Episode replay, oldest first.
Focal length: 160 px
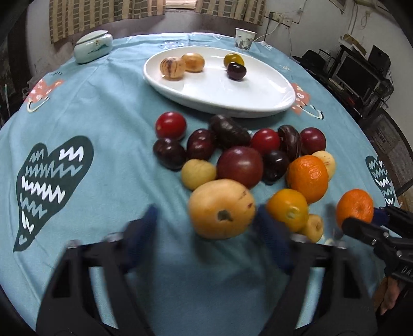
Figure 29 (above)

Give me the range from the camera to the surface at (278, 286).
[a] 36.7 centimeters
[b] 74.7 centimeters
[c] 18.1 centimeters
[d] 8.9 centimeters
d
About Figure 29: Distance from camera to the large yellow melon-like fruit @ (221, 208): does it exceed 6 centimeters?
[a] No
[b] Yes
b
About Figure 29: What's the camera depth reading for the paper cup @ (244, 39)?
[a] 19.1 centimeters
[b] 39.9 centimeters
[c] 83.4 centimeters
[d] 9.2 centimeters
b
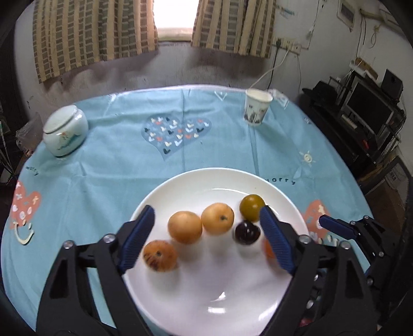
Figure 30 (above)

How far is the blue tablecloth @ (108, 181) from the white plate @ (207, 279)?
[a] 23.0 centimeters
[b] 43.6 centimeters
a
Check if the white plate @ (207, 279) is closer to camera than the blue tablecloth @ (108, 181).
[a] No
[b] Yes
b
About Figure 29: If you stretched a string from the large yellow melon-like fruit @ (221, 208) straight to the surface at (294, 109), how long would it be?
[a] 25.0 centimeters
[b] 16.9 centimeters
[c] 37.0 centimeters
a
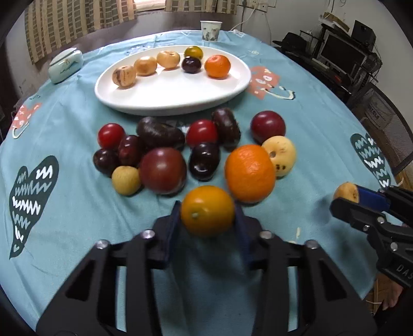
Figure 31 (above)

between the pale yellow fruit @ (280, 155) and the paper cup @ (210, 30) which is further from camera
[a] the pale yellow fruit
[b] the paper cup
b
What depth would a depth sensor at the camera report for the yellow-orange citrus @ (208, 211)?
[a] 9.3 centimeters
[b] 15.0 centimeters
a
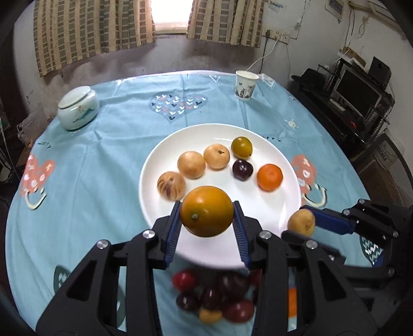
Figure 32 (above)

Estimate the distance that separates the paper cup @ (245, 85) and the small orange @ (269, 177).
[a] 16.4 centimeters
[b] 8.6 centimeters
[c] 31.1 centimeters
c
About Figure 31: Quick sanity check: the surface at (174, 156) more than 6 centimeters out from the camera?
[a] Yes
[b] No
a
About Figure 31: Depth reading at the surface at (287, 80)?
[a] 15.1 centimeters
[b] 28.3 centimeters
b
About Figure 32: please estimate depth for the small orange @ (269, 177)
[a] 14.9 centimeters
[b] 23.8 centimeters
b
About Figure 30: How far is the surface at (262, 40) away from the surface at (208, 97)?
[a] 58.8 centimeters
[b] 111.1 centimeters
a
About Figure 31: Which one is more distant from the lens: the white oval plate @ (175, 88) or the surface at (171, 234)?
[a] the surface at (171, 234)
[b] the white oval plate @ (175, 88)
b
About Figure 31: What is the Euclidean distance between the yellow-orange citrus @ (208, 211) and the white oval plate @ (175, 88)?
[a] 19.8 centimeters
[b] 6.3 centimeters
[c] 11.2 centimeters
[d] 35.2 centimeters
a
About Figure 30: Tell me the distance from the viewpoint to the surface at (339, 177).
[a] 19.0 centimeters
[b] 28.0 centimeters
b
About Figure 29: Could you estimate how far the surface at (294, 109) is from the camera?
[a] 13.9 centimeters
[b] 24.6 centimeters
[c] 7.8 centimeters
b
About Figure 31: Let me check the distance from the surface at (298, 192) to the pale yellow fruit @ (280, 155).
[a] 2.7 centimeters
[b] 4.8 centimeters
b
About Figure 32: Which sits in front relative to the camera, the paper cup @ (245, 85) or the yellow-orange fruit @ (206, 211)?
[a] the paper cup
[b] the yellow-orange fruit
b
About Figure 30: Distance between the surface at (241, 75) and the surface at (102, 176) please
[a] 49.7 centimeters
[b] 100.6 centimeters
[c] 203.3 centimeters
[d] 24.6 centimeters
b
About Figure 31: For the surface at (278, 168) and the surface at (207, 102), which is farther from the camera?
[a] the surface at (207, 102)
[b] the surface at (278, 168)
a
